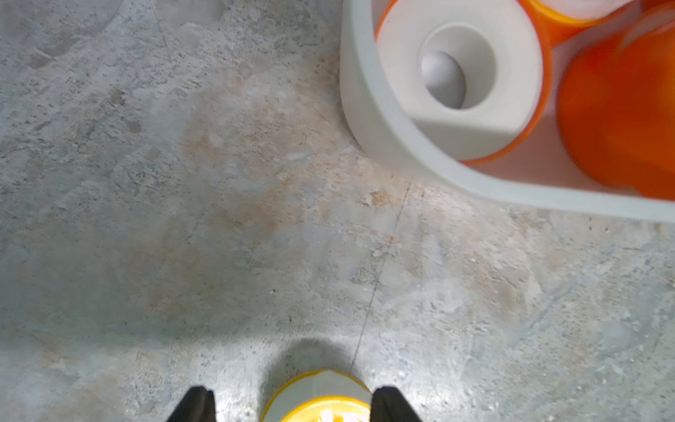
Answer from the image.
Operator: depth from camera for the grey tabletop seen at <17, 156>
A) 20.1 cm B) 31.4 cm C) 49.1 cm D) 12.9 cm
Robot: D)
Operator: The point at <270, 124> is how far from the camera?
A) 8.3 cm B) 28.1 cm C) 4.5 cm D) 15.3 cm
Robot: D)
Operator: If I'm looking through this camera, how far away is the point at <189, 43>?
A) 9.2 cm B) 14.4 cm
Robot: B)
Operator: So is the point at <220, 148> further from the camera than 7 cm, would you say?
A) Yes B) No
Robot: A)
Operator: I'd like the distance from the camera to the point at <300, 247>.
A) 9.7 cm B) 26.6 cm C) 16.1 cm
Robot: C)
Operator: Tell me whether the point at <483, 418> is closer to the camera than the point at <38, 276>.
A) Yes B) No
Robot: B)
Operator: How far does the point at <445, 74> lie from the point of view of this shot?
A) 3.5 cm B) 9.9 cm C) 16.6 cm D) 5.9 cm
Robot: C)
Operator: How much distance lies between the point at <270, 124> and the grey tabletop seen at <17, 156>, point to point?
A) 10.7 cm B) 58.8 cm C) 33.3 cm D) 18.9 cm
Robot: A)
